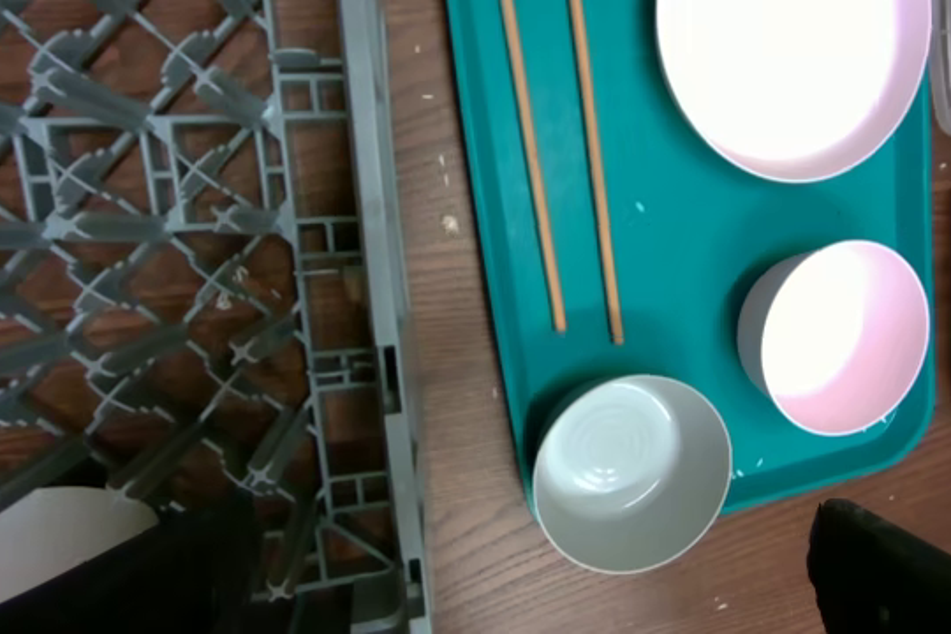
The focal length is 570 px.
fingers to the small pale bowl seen at (840,335) forward along the gripper's axis: 27cm
remaining stroke from the fingertips to the round plate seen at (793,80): 31cm
pre-approach TCP alignment for the round plate: Right 16cm, up 5cm
the grey-blue bowl seen at (633,472) distance (gripper tips): 29cm
forward gap from fingertips along the gripper's axis to the grey dish rack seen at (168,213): 20cm
the grey dish rack L/R of the gripper: Left
the small pale bowl seen at (840,335) left/right of gripper: Right
